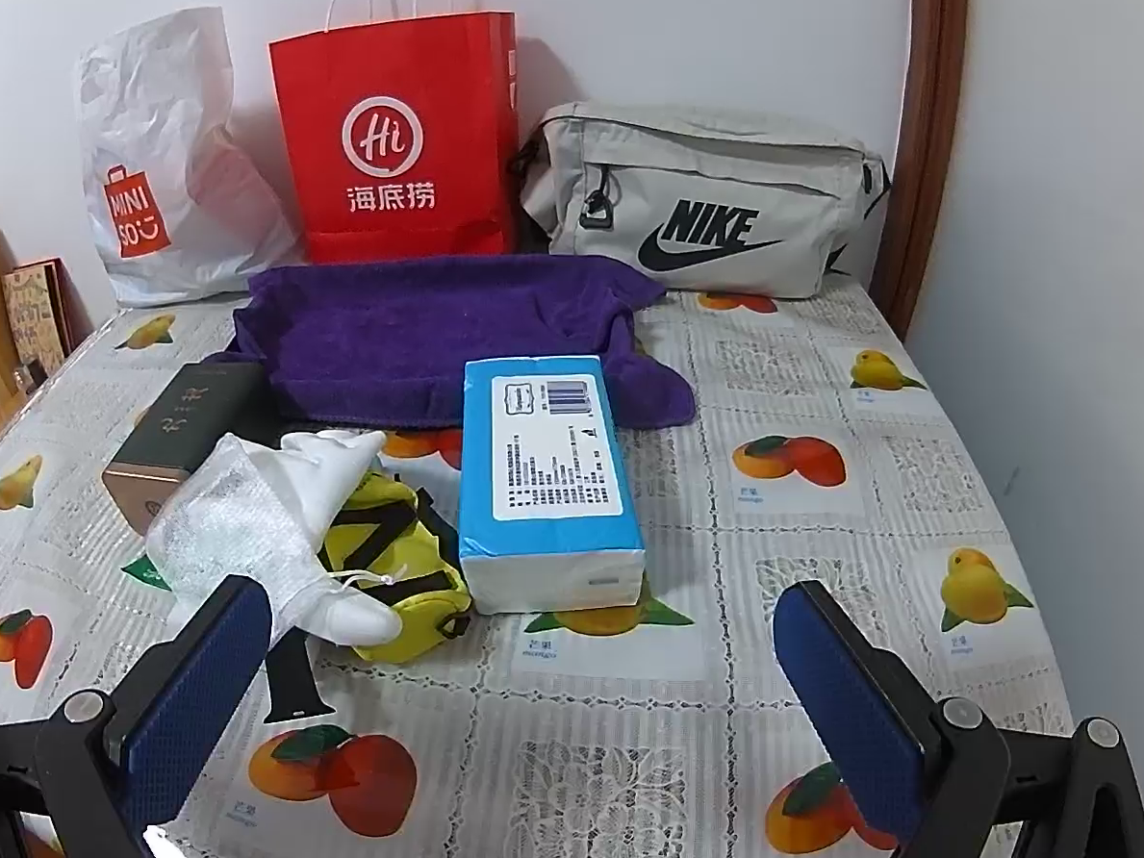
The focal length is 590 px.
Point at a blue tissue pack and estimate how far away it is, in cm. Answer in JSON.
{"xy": [545, 478], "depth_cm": 30.6}
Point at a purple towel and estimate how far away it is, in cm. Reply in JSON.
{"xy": [434, 335], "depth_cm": 52.0}
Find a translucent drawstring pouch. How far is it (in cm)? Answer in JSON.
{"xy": [233, 526], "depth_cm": 27.0}
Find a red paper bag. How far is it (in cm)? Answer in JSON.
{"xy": [401, 141], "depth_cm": 53.4}
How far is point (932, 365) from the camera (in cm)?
62.4
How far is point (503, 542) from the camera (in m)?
0.28
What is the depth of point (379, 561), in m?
0.29
